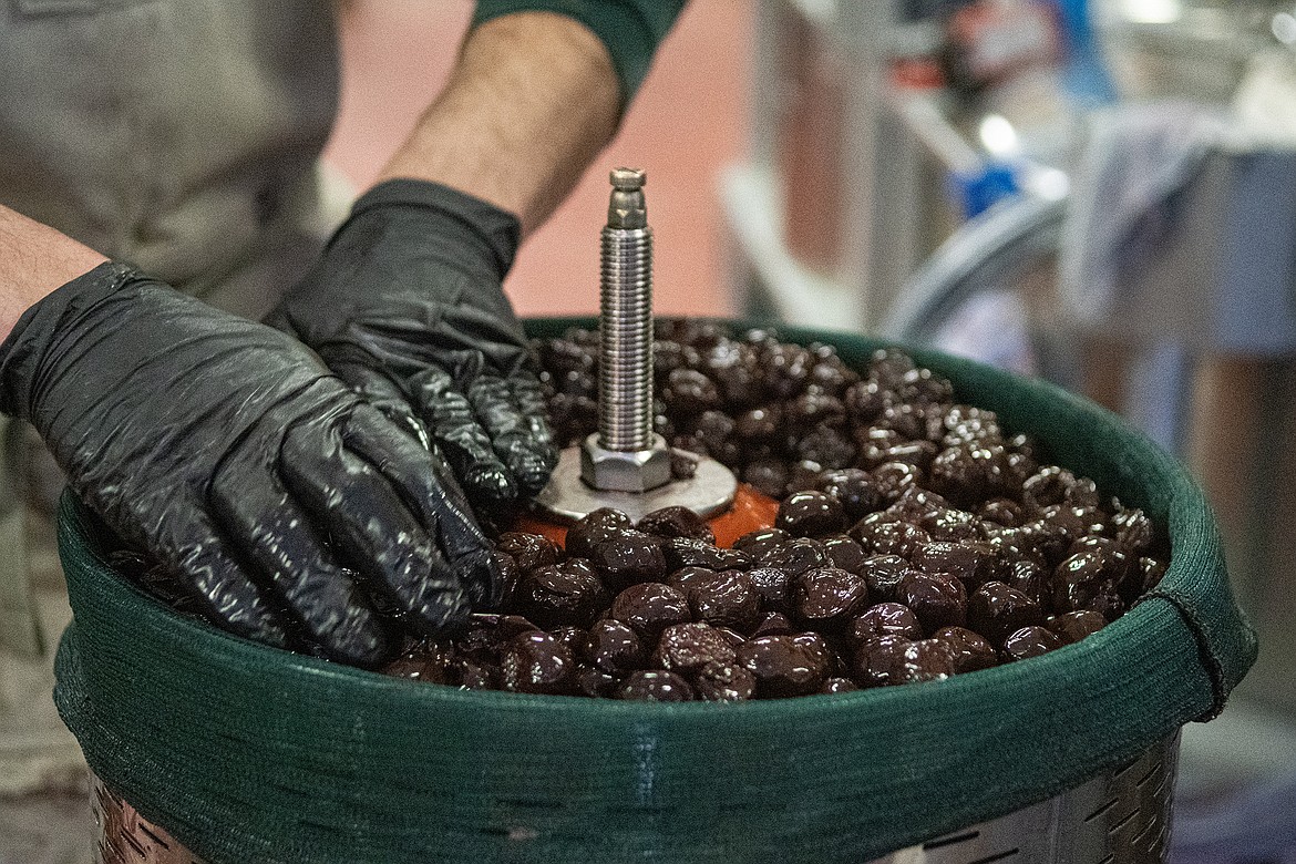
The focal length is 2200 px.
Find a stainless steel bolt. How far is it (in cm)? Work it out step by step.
Location: (625, 350)
Edges: (625, 490), (627, 168)
Span in pixels = √((627 - 625)² + (490 - 168)²) = 322 px
Real span ≈ 11.9 cm
Depth = focal length · real span / span in pixels = 2200 · 11.9 / 322 = 81.3 cm
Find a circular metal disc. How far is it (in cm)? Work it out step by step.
Location: (635, 504)
Edges: (536, 496), (737, 489)
Span in pixels = √((737 - 536)² + (496 - 489)²) = 201 px
Real span ≈ 7.5 cm
Depth = focal length · real span / span in pixels = 2200 · 7.5 / 201 = 82.1 cm
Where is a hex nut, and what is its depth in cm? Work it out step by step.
Location: (625, 466)
Edges: (580, 465), (669, 468)
Span in pixels = √((669 - 580)² + (468 - 465)²) = 89 px
Real span ≈ 3.3 cm
Depth = focal length · real span / span in pixels = 2200 · 3.3 / 89 = 81.6 cm
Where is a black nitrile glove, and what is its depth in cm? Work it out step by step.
Location: (432, 333)
Edges: (359, 201), (525, 496)
Span in pixels = √((525 - 359)² + (496 - 201)²) = 338 px
Real span ≈ 13.4 cm
Depth = focal length · real span / span in pixels = 2200 · 13.4 / 338 = 87.2 cm
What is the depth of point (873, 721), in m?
0.645
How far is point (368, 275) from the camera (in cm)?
88.2
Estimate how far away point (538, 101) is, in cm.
104.4
